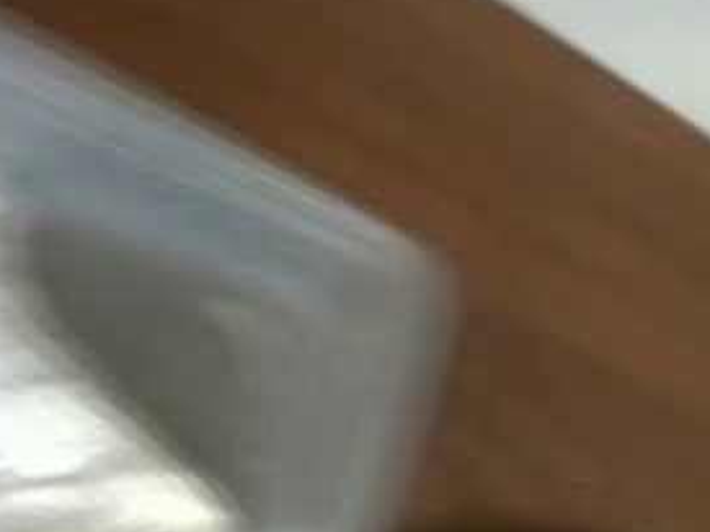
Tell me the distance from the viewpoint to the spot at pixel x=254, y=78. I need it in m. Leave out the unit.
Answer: 0.370
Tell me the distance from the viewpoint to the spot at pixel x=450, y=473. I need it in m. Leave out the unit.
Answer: 0.359
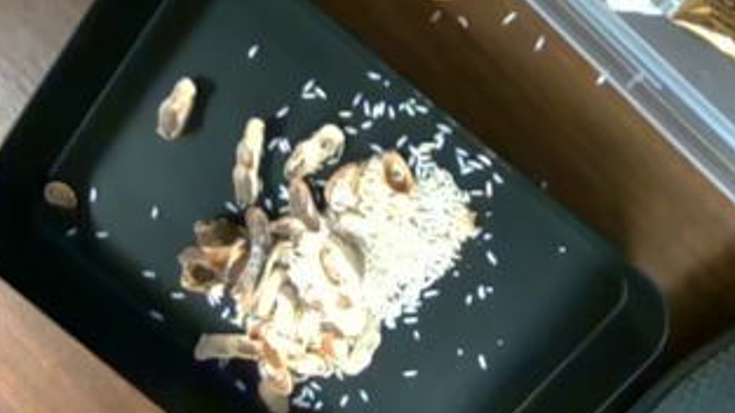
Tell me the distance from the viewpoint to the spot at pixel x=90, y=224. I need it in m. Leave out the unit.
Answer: 0.380
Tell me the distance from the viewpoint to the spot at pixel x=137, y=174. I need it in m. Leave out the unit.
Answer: 0.370
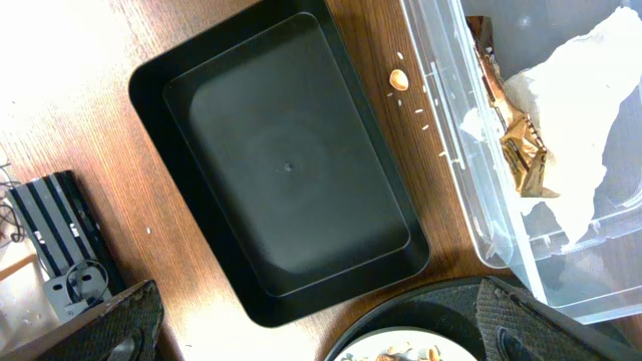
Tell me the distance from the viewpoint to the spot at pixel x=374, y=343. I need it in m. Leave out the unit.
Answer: 0.338
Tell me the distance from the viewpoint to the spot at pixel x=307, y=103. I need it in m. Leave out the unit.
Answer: 0.311
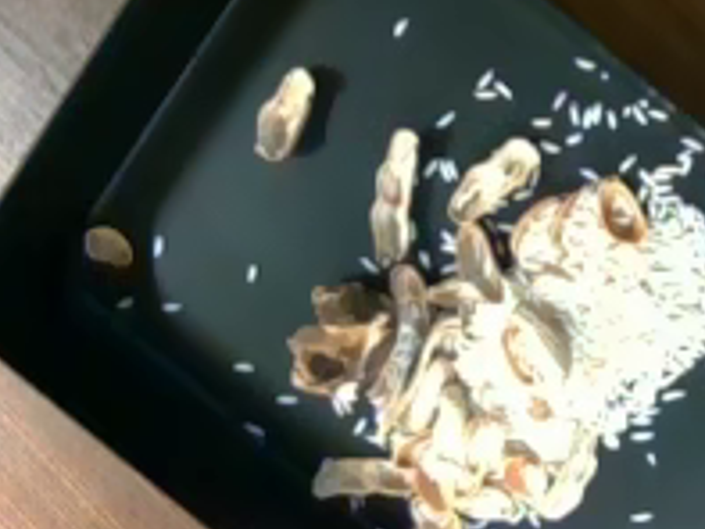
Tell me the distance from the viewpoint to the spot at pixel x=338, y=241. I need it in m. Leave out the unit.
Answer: 0.373
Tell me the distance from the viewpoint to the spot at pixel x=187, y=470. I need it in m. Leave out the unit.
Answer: 0.379
